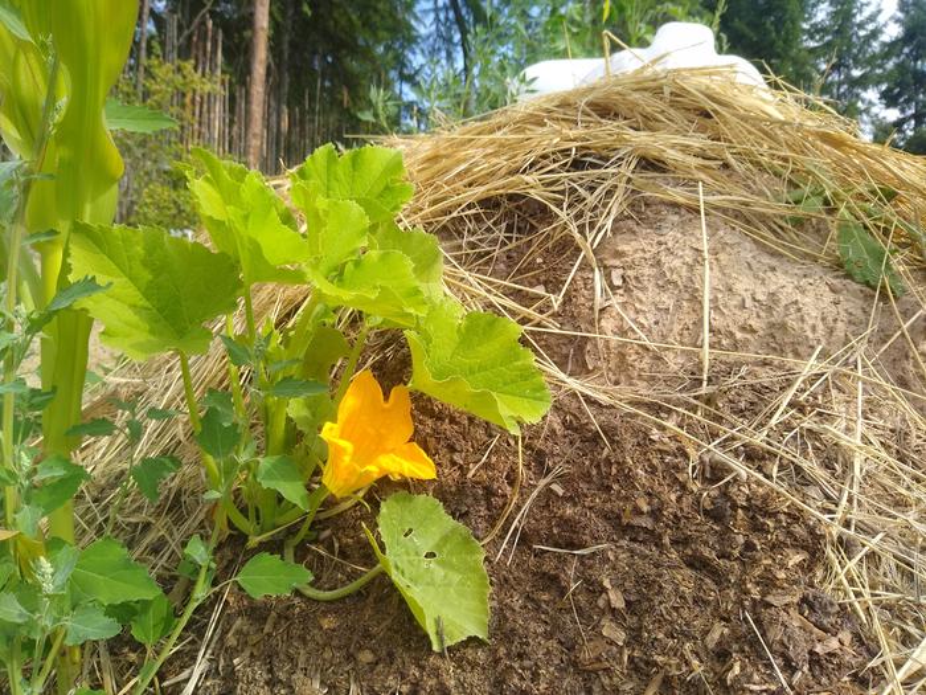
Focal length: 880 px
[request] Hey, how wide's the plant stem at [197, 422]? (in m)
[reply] Approximately 0.010 meters
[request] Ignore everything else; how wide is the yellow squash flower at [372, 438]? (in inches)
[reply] Approximately 4.0 inches
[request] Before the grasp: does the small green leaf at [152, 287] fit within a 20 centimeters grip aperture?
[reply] Yes
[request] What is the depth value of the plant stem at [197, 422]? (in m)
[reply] Approximately 0.769 meters
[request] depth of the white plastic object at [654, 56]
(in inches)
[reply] Approximately 63.9 inches
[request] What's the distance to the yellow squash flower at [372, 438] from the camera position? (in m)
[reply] Approximately 0.784 meters
